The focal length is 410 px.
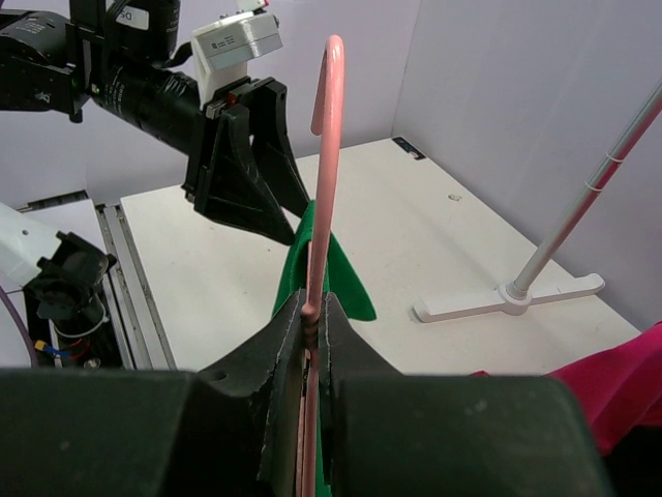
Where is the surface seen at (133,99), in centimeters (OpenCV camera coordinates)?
(-15.7, -12.3, 31.9)

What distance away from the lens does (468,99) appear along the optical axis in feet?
2.85

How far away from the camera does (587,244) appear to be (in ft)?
2.44

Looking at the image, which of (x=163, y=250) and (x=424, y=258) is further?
(x=424, y=258)

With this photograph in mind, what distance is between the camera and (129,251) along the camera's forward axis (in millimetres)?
710

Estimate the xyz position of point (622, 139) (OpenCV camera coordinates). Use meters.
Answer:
(0.336, -0.133, 0.463)

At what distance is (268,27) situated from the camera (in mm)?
270

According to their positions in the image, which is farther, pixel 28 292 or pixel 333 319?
pixel 28 292

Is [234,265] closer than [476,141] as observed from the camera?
Yes

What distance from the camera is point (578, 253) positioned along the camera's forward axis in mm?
761

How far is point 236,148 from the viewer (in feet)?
0.98

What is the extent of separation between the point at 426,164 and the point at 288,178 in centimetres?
69.8

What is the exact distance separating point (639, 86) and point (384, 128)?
0.58 meters

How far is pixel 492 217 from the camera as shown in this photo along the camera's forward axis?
0.87 m

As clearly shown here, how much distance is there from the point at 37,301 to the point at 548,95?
0.92 meters

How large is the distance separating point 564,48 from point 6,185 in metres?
0.99

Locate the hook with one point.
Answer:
[332,93]

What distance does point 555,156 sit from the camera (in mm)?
743
